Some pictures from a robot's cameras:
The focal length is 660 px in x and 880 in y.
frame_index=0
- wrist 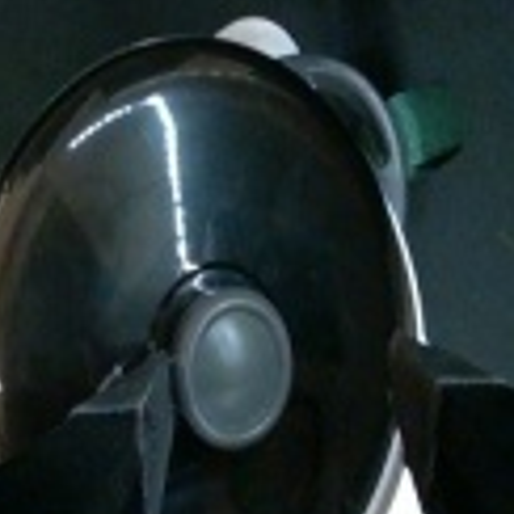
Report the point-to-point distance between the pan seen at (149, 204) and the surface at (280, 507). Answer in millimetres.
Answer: 65 millimetres
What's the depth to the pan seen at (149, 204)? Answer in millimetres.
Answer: 152 millimetres
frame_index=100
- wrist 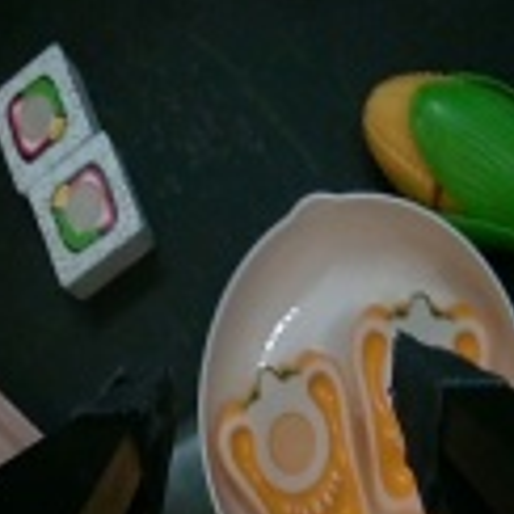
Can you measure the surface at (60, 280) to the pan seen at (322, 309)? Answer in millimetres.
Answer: 102 millimetres
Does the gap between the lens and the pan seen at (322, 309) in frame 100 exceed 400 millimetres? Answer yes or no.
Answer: no
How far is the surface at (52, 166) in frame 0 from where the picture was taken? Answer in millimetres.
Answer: 148 millimetres
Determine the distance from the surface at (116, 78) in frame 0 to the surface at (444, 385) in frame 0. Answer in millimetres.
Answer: 87 millimetres
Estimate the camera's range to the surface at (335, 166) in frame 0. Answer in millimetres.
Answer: 167 millimetres
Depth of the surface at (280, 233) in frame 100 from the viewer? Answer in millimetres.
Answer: 247 millimetres
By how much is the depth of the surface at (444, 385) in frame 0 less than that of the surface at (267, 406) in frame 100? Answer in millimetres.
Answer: 121 millimetres
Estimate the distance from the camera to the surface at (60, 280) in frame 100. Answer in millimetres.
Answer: 258 millimetres
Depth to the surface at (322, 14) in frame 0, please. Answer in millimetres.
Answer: 270 millimetres
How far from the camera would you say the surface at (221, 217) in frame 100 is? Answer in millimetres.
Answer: 285 millimetres
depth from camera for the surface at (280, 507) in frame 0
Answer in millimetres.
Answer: 164 millimetres
